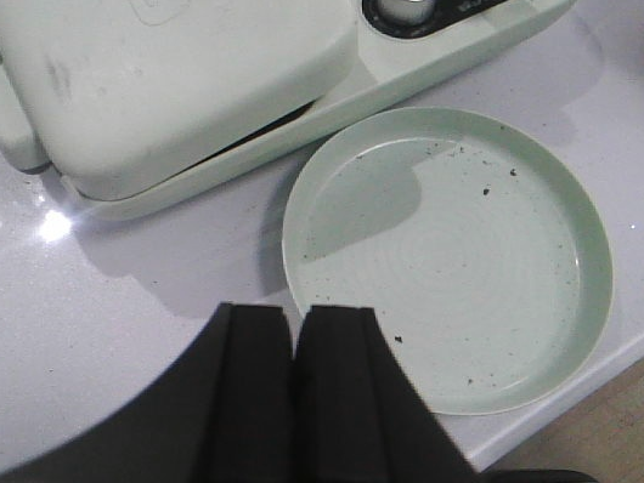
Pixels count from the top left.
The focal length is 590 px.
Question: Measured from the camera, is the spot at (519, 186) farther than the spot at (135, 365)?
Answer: yes

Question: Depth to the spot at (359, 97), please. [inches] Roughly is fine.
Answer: 13 inches or so.

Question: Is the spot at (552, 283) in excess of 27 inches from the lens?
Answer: no

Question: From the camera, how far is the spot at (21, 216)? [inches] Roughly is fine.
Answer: Maybe 14 inches.

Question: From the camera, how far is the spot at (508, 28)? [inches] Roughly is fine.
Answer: Roughly 14 inches.

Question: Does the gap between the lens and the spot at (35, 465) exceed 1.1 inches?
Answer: yes

